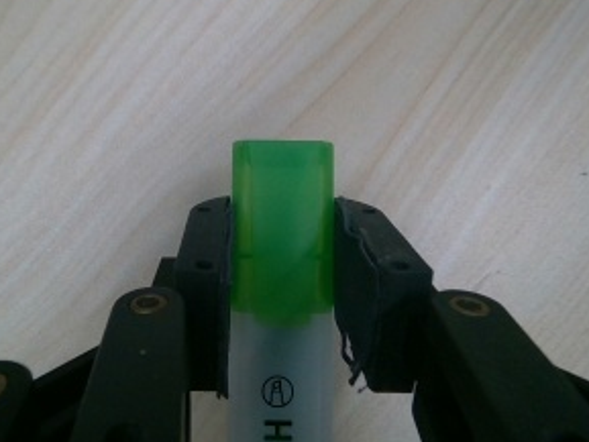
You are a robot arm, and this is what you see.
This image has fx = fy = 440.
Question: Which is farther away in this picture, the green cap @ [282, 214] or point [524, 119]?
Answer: Comparing point [524, 119] and the green cap @ [282, 214], the more distant object is point [524, 119].

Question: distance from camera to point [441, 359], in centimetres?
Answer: From the lens, point [441, 359] is about 6.9 cm away.

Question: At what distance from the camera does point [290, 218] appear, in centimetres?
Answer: Point [290, 218] lies at roughly 9.3 cm from the camera.

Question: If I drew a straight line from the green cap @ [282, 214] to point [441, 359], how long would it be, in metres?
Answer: Measured in 3D, the distance from the green cap @ [282, 214] to point [441, 359] is 0.041 m.

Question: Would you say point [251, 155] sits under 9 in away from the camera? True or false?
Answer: True

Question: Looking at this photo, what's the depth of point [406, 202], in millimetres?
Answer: From the lens, point [406, 202] is about 136 mm away.

